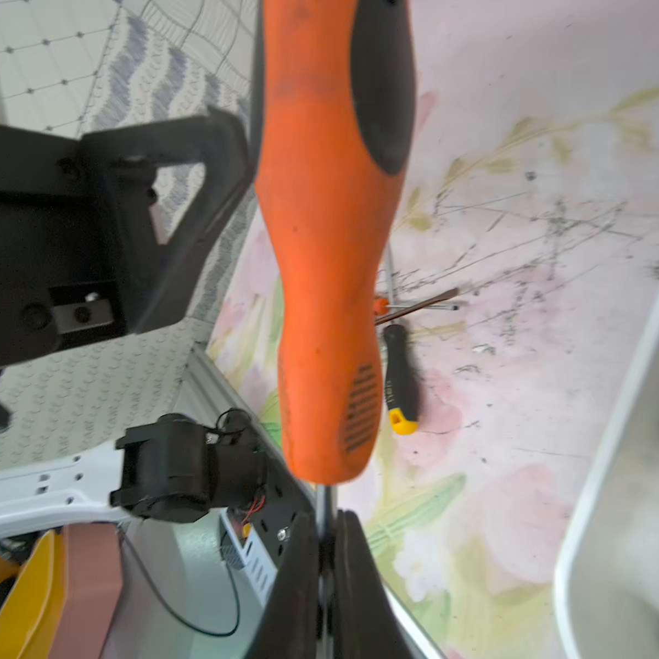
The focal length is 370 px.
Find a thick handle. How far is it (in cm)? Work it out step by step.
Location: (401, 387)
Opposite edges: (394, 324), (406, 434)
Apparent size = √((406 − 394)² + (434 − 324)²) = 111 px
Physical size ≈ 8.8 cm
Distance from the camera = focal length × physical size / apparent size = 370 × 8.8 / 111 = 29.3 cm
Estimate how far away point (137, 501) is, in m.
0.329
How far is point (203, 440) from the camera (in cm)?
38.2
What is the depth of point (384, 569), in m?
0.299
